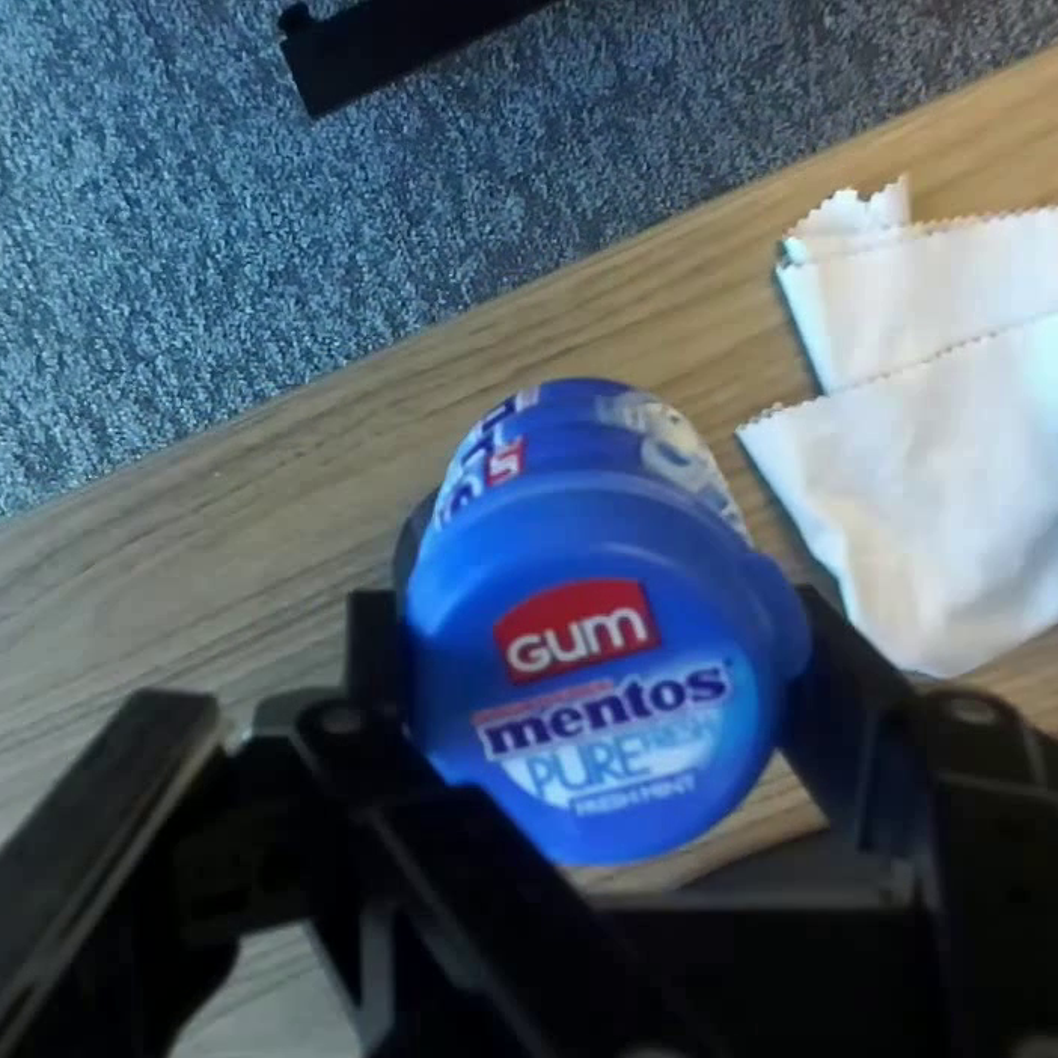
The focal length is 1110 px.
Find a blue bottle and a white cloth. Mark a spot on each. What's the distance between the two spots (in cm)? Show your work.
Blue bottle: pixel (600, 614), depth ≈ 13.9 cm
White cloth: pixel (981, 483), depth ≈ 31.7 cm
Offset across the image ≈ 14.5 cm
Depth offset = 31.7 − 13.9 = 17.8 cm
Distance = √(offset across the image² + depth offset²) = √(14.5² + 17.8²) = 23.0 cm
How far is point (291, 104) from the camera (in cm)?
104.5
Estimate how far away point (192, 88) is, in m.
1.05
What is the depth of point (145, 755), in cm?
11.4
